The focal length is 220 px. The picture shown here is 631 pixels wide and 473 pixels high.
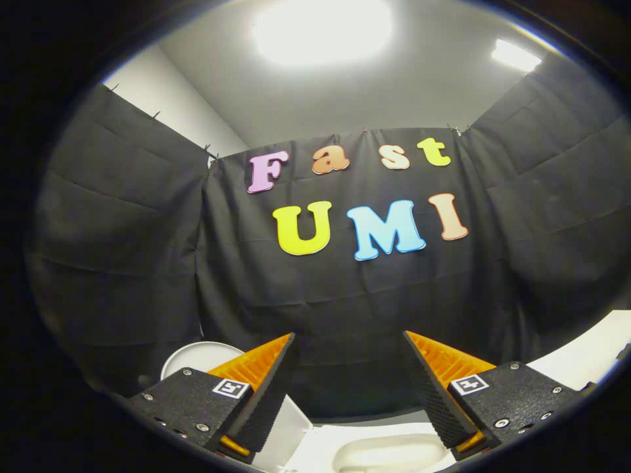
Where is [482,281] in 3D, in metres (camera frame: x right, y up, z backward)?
(0.889, -0.278, -0.886)

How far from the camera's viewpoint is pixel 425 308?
909 millimetres

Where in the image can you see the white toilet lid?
(198, 355)

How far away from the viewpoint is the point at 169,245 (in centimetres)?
96.4

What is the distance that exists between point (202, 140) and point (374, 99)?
78.94 inches

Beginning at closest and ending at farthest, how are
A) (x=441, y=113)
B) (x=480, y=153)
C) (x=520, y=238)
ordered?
(x=520, y=238), (x=480, y=153), (x=441, y=113)

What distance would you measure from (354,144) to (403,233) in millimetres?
804

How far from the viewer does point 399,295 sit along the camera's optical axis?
3.135 ft

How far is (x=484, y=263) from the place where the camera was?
2.973 ft

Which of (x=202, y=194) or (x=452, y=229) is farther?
(x=202, y=194)

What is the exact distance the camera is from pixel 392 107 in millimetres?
2011

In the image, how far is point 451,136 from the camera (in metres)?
1.23

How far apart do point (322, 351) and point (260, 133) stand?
3038 mm

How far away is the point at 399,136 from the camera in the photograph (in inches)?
51.89

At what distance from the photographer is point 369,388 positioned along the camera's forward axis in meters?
0.81

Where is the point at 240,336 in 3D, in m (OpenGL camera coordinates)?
(-0.430, -0.605, -1.003)

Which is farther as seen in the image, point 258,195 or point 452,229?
point 258,195

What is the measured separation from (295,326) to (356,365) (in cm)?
38.5
